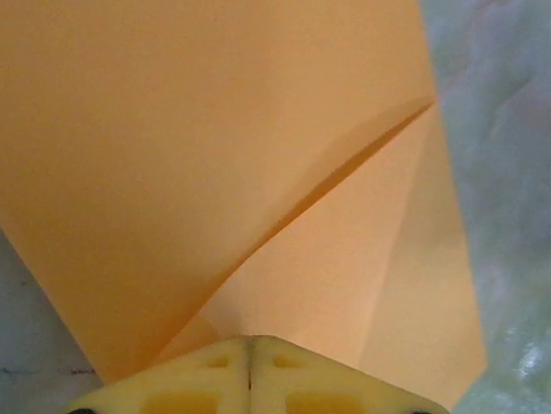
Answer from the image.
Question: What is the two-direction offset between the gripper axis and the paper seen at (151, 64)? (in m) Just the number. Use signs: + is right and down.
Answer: [-0.017, -0.049]

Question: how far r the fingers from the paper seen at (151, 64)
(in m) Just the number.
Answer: 0.053

